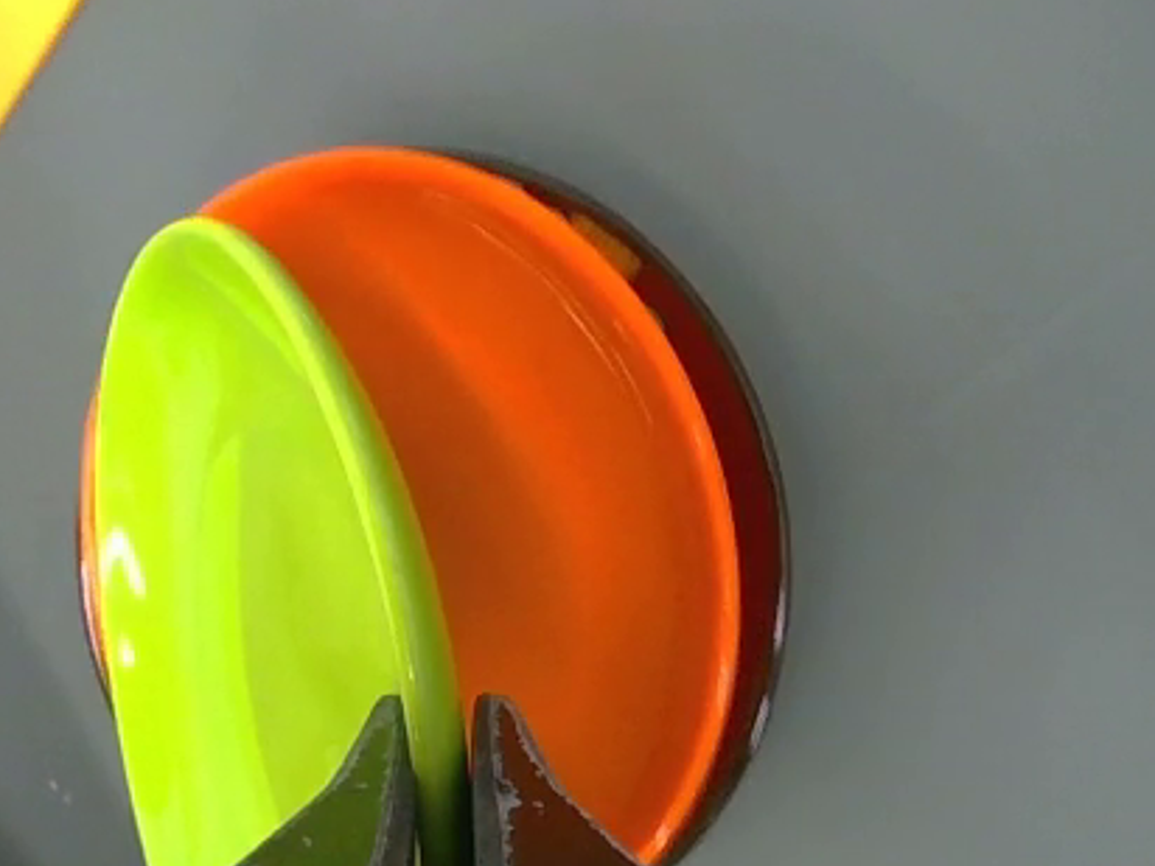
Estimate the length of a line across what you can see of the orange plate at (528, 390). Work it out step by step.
Real span ≈ 12.3 cm
Edge pixels: (368, 149), (708, 784)
Apparent span = √((708 − 368)² + (784 − 149)²) = 720 px
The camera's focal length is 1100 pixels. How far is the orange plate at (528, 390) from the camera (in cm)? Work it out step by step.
Depth = focal length × real span / apparent span = 1100 × 12.3 / 720 = 18.8 cm
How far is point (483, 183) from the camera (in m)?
0.18
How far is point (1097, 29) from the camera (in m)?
0.17
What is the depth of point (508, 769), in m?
0.11
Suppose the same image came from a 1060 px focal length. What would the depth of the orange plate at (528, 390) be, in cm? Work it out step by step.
Depth = focal length × real span / apparent span = 1060 × 12.3 / 720 = 18.1 cm
